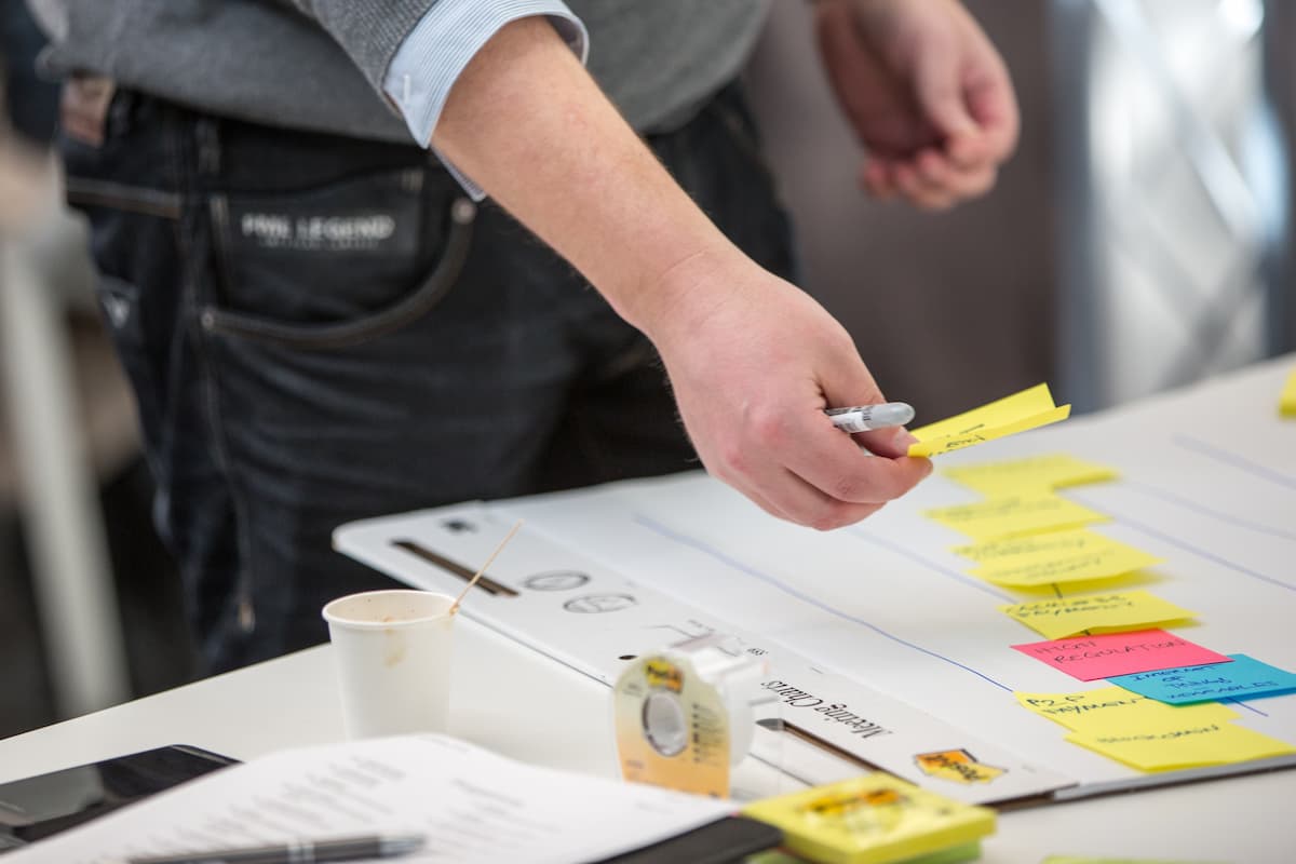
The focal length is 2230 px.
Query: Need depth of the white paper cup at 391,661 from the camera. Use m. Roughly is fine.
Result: 1.20 m
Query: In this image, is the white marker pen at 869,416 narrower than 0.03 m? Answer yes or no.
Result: Yes
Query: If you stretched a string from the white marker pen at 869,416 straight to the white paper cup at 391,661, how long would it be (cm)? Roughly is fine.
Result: 30 cm
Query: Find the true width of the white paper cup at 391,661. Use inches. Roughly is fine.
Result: 3 in
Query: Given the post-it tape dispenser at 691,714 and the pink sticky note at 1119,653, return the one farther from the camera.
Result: The pink sticky note
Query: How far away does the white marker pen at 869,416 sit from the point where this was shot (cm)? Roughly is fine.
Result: 126 cm
